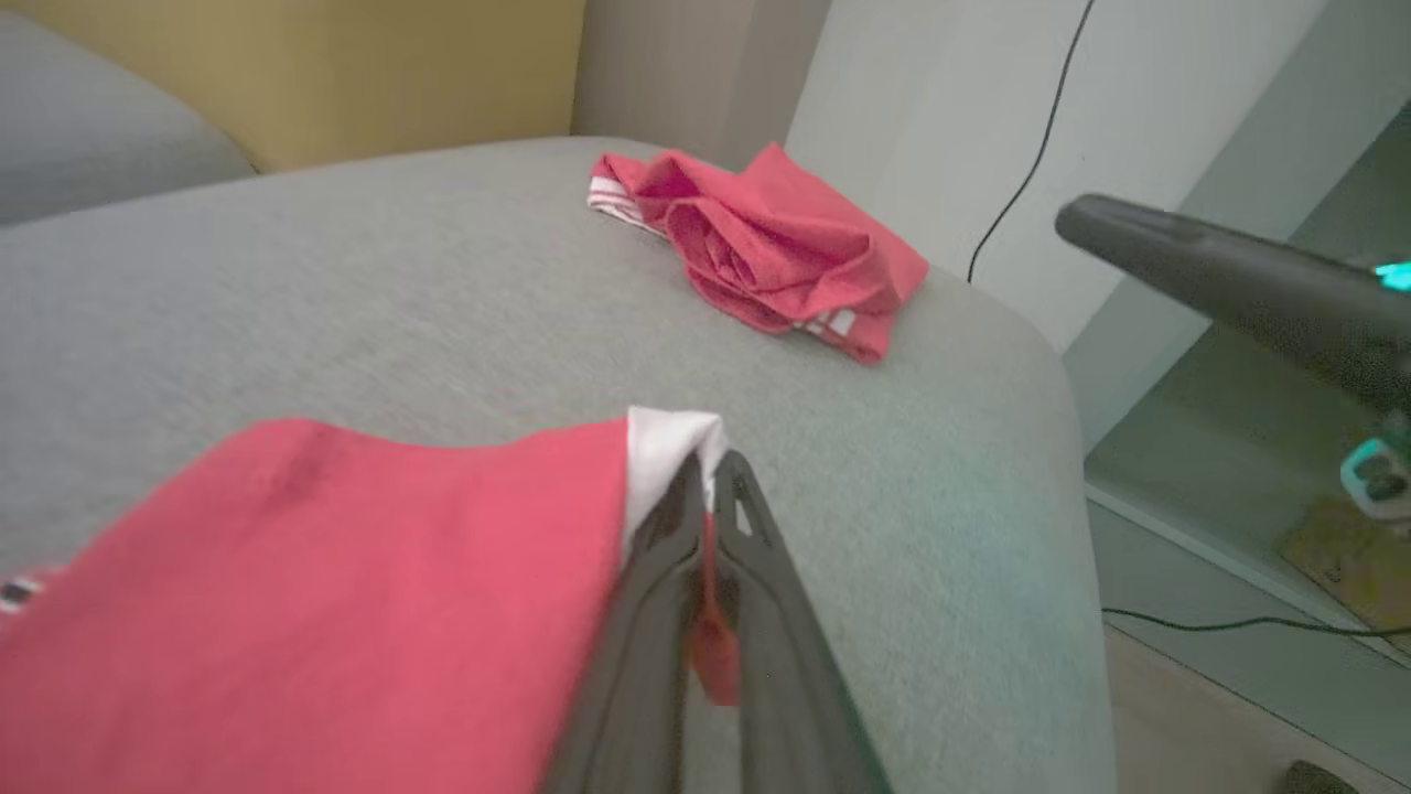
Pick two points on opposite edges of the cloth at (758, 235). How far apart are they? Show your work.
Real span ~ 15.3 cm
Edge pixels: (655, 157), (889, 334)
Apparent span = sqrt((889 - 655)**2 + (334 - 157)**2) = 293 px
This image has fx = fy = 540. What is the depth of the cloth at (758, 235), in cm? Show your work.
Depth = focal length * real span / apparent span = 540 * 15.3 / 293 = 28.2 cm
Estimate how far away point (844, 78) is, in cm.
74.5
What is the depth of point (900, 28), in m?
0.693
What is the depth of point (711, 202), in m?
0.255
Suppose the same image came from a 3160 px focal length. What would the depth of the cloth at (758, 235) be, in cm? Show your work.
Depth = focal length * real span / apparent span = 3160 * 15.3 / 293 = 165.0 cm
